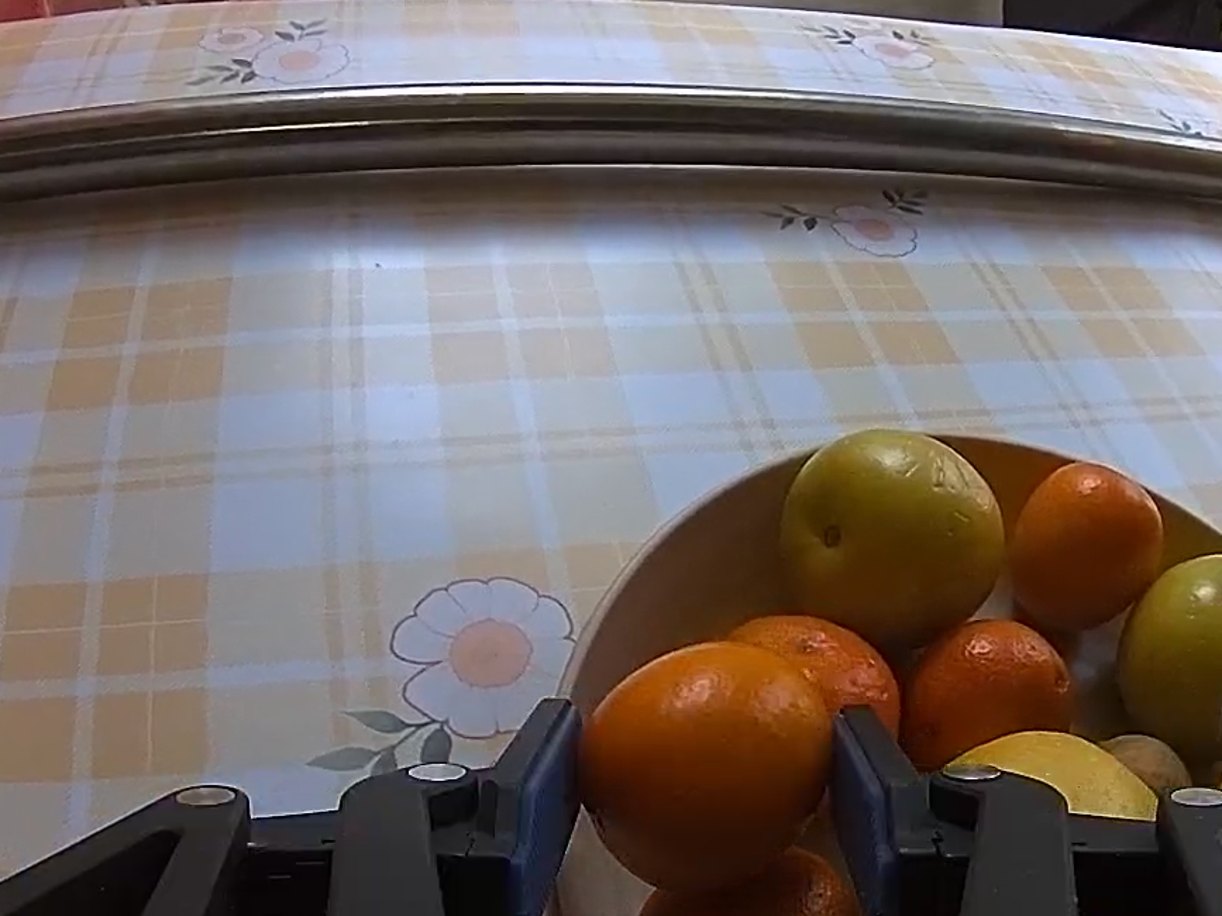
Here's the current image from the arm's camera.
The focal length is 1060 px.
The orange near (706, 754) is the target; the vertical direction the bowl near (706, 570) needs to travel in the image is down.
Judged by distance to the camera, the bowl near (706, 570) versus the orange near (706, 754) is farther.
